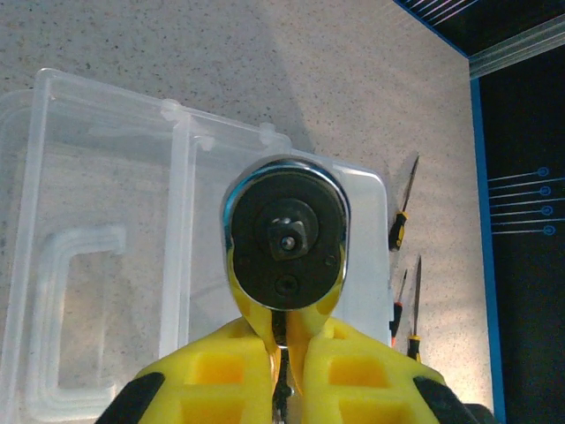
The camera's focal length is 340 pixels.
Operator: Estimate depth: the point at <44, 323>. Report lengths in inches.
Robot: The camera is 8.9 in from the point at <44, 323>.
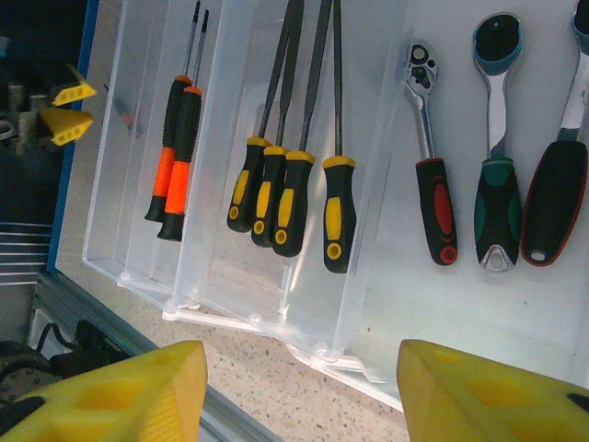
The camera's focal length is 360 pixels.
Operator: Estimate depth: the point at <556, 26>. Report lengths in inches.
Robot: The camera is 8.1 in from the point at <556, 26>.
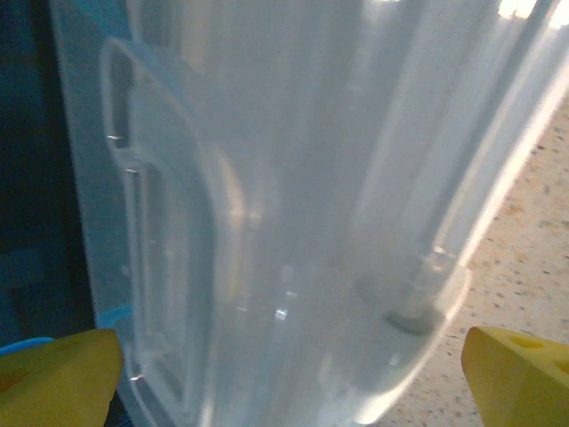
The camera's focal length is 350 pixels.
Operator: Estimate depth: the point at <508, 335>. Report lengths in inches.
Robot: The camera is 3.2 in from the point at <508, 335>.
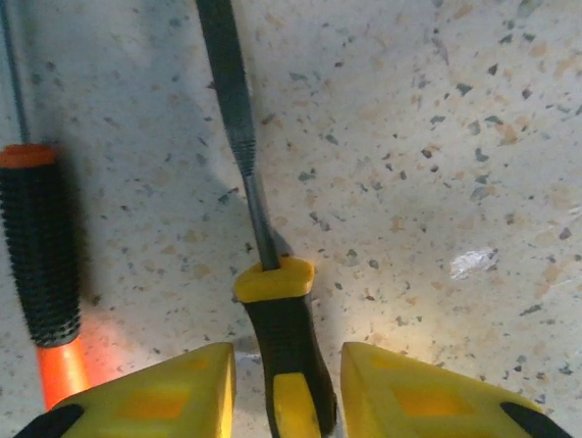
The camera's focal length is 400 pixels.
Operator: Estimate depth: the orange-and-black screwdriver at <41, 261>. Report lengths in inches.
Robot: The camera is 3.4 in from the orange-and-black screwdriver at <41, 261>.
